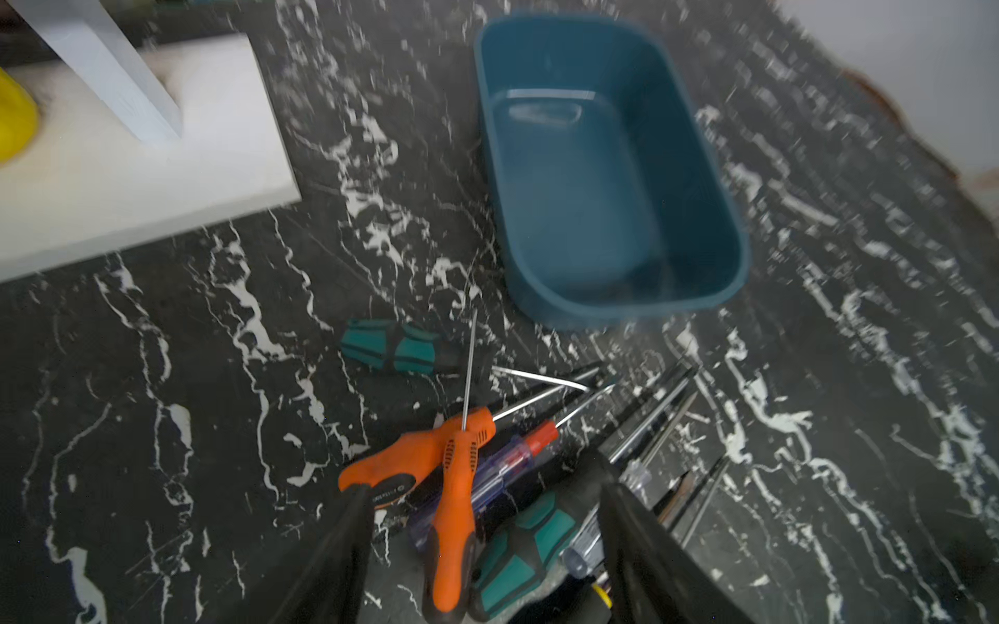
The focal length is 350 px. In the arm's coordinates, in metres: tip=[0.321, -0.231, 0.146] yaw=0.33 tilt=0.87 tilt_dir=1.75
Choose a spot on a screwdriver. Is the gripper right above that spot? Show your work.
Screwdriver: pixel (397, 469)
Going straight down, the gripper lands at: (457, 482)
Offset right in the image: about -0.032 m
Offset up in the image: about 0.006 m
Image right, in the arm's axes = (cos(yaw), sin(yaw)) = (cos(0.33), sin(0.33)) = (0.946, 0.324)
Image up, in the arm's axes = (-sin(yaw), cos(yaw)) = (-0.324, 0.946)
Move = offset right * image right + offset up * image up = -0.032 * (0.946, 0.324) + 0.006 * (-0.324, 0.946) = (-0.032, -0.005) m
Target = tip + move = (0.321, -0.231) + (-0.032, -0.005) = (0.289, -0.236) m
Length of the move = sqrt((-0.032)^2 + (-0.005)^2) = 0.032 m
Lined up (within 0.02 m)? 0.032 >= 0.02, so no
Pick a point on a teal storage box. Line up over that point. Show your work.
Teal storage box: pixel (622, 235)
Going straight down, the gripper lands at: (457, 482)
Offset right in the image: about 0.138 m
Offset up in the image: about 0.175 m
Image right, in the arm's axes = (cos(yaw), sin(yaw)) = (cos(0.33), sin(0.33)) = (0.946, 0.324)
Image up, in the arm's axes = (-sin(yaw), cos(yaw)) = (-0.324, 0.946)
Move = offset right * image right + offset up * image up = 0.138 * (0.946, 0.324) + 0.175 * (-0.324, 0.946) = (0.074, 0.210) m
Target = tip + move = (0.321, -0.231) + (0.074, 0.210) = (0.395, -0.021) m
Length of the move = sqrt(0.074^2 + 0.210^2) = 0.223 m
Lined up to begin with (within 0.02 m)? 0.223 >= 0.02, so no
